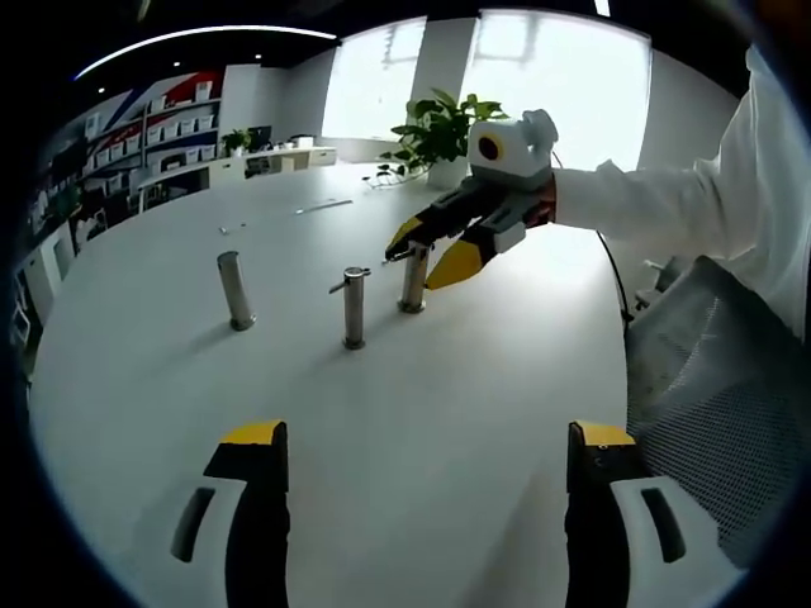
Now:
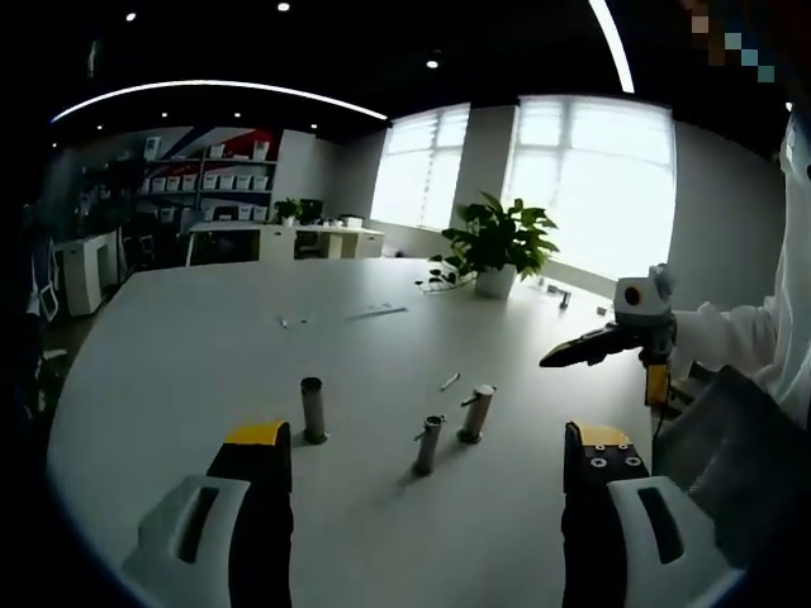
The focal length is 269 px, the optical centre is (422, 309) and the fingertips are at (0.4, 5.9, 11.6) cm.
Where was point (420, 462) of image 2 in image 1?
[349, 331]
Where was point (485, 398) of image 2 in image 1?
[420, 257]
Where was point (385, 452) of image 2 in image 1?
[315, 329]
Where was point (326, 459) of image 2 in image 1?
[252, 342]
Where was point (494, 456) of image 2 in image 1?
[437, 324]
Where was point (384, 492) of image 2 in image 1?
[313, 365]
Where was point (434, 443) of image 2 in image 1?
[359, 302]
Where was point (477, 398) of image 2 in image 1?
[410, 254]
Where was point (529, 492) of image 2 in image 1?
[479, 363]
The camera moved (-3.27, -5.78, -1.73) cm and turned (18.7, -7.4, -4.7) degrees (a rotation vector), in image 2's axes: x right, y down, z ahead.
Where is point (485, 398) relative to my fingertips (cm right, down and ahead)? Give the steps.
In image 1: (420, 257)
Lens distortion: too large to triangulate
Estimated depth: about 24.3 cm
Right of the camera: about 6.1 cm
Down from the camera: about 8.6 cm
Offset = (right, down, depth) - fingertips = (6.1, 8.6, 24.3) - (0.4, 5.9, 11.6) = (5.7, 2.7, 12.7) cm
Between the fingers? no
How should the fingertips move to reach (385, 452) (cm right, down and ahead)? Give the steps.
In image 1: (315, 329)
Lens distortion: significant, but it mostly cancels in the depth
Corrected for the turn = (315, 329) rotated by (-18.7, 7.4, 4.7) degrees = (342, 412)
Disparity in x = 342 - 385 = -43 px
Pixels from centre = 342 - 422 = -80 px
Depth = (focal length * move right - pixels from centre * move ahead) / disparity = (269 * (-3.27) - (-80) * (-1.73)) / (-43) = (-879.63 - 138.4) / (-43) = -1018.03 / (-43) = 23.7 cm
Right of the camera: about -3.6 cm
Down from the camera: about 14.3 cm
Offset = (right, down, depth) - fingertips = (-3.6, 14.3, 23.7) - (0.4, 5.9, 11.6) = (-4.0, 8.4, 12.1) cm
Between the fingers? no
